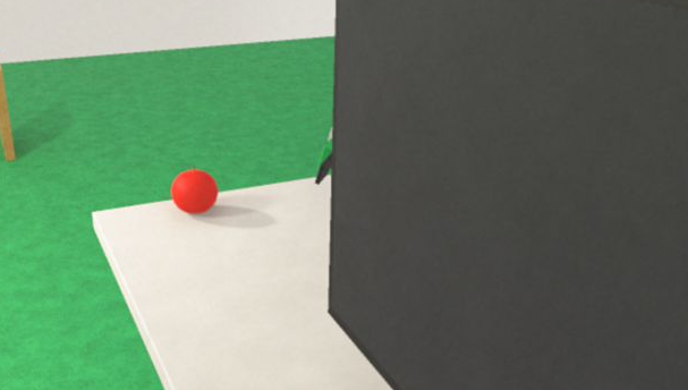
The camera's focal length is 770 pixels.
Depth of pixel (424, 290) from the viewer?
A) 29.5 cm B) 104.8 cm C) 197.8 cm D) 55.6 cm
-> D) 55.6 cm
Between pixel (207, 187) and pixel (201, 331), how far is it?
A) 15.5 cm B) 32.0 cm
-> B) 32.0 cm
Estimate the camera's range to pixel (201, 331).
A) 88.2 cm B) 44.4 cm C) 175.4 cm
-> A) 88.2 cm
Give the depth of pixel (357, 336) relative to the camera.
A) 34.9 cm B) 67.6 cm
-> B) 67.6 cm
